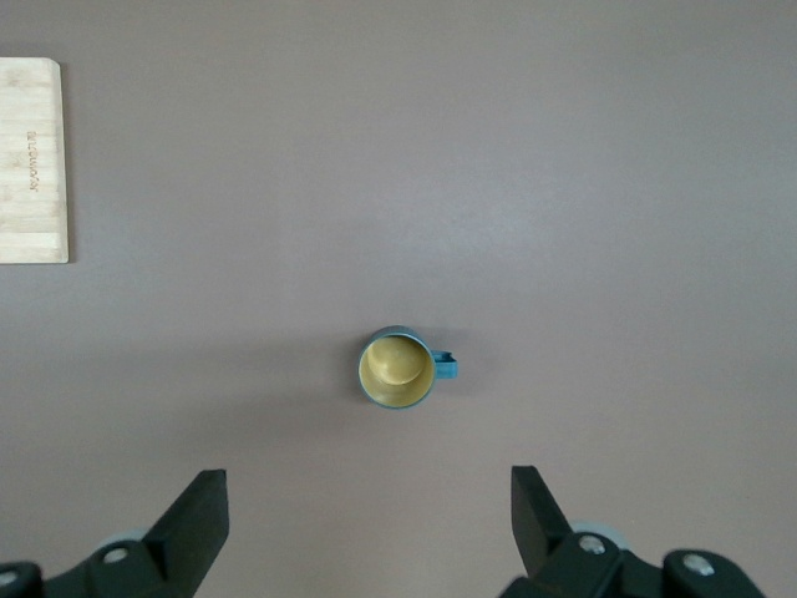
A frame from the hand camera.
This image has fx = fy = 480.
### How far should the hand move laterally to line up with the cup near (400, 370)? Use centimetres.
Around 1.3 centimetres right.

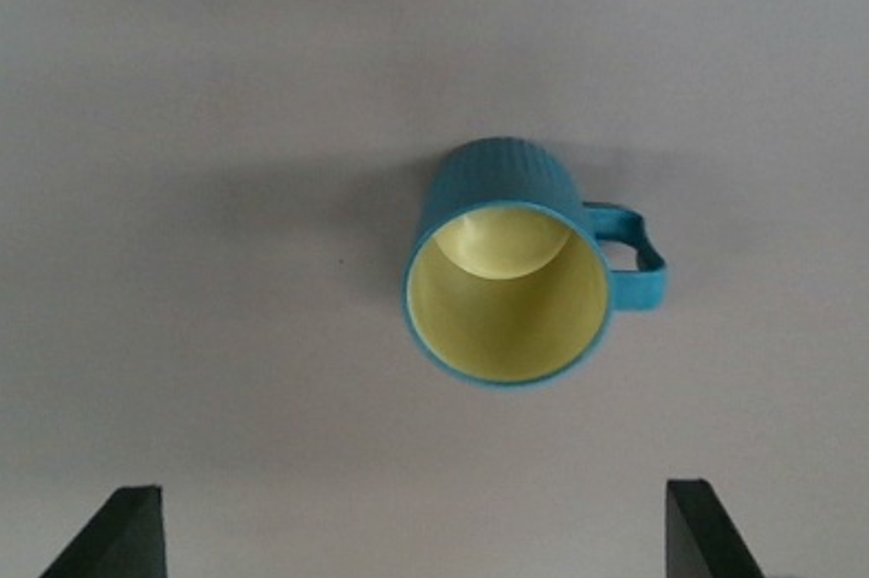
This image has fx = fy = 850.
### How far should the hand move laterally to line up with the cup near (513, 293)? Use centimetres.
Around 3.3 centimetres right.

